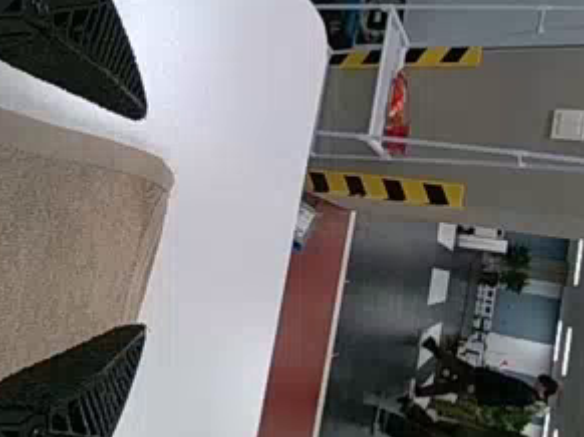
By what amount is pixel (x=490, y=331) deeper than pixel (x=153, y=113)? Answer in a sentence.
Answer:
Depth difference is 12.88 m.
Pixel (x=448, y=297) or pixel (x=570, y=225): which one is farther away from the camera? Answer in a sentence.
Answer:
Pixel (x=448, y=297) is deeper.
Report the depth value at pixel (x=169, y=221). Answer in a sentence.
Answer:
I'd estimate 0.31 m.
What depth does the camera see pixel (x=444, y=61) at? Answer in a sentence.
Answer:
It's 1.92 m away.
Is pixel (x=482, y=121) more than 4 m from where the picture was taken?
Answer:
Nope
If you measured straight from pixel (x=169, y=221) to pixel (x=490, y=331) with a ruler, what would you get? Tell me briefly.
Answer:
About 14.74 m, straight-line.
